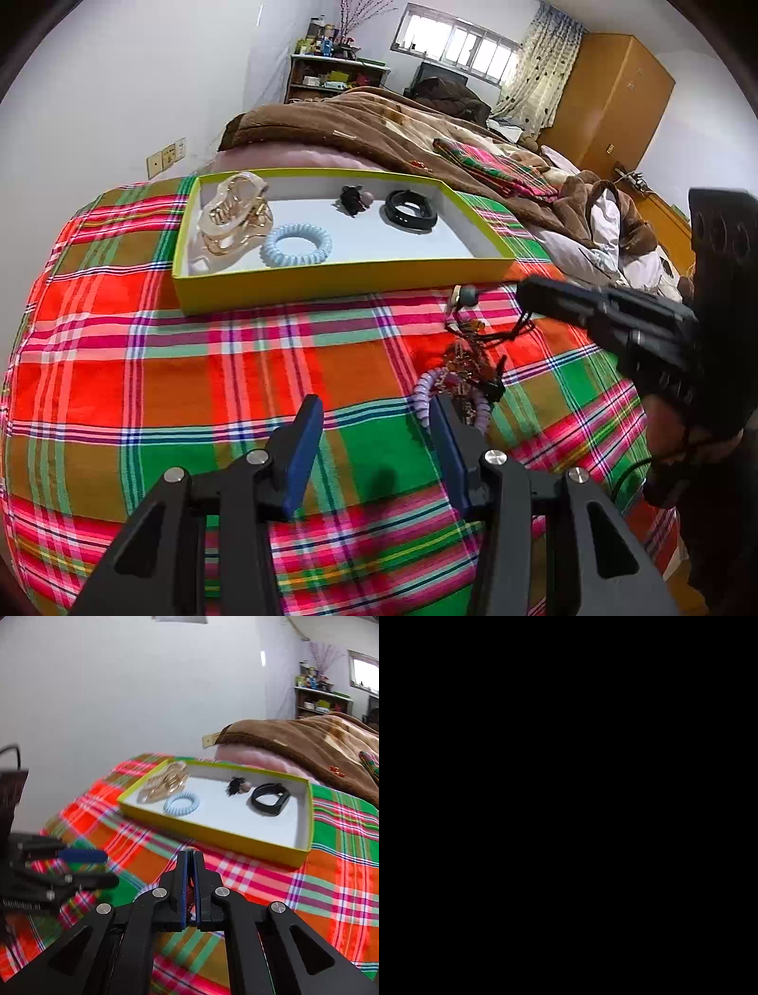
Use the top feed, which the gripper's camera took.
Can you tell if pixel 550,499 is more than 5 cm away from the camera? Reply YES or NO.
YES.
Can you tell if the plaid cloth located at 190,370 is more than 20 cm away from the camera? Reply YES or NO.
NO.
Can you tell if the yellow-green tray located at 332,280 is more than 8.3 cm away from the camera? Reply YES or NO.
YES.
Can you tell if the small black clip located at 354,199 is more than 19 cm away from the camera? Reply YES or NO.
YES.
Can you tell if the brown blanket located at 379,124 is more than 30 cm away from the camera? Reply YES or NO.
YES.
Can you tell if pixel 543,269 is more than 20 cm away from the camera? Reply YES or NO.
YES.
